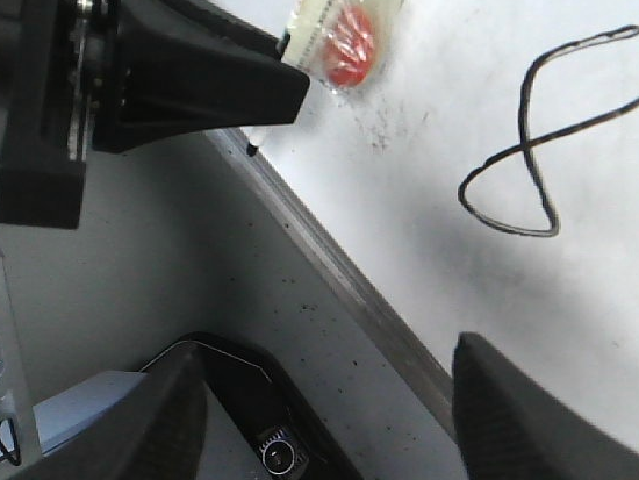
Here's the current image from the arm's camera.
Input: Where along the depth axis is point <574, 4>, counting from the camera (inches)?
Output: The camera is separated from point <574, 4> by 6.6 inches.
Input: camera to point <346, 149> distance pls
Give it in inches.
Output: The range from the camera to point <346, 149> is 9.5 inches.
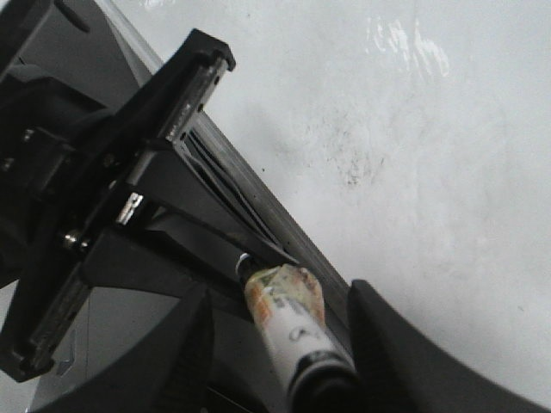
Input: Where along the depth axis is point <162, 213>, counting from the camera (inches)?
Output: The camera is separated from point <162, 213> by 7.3 inches.
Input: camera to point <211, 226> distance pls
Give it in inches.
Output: The range from the camera to point <211, 226> is 6.3 inches.
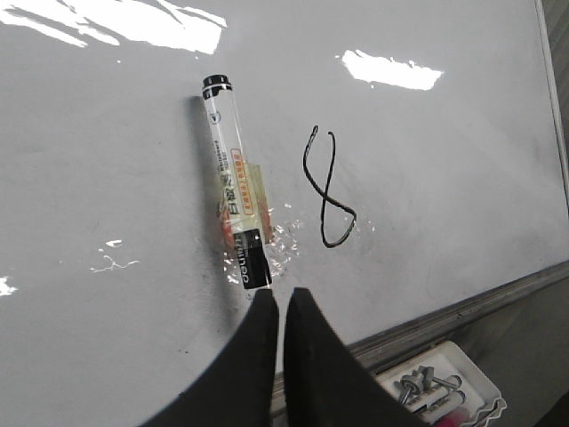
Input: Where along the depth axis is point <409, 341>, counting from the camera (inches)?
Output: The camera is separated from point <409, 341> by 12.7 inches.
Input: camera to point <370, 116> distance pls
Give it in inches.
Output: The range from the camera to point <370, 116> is 12.9 inches.
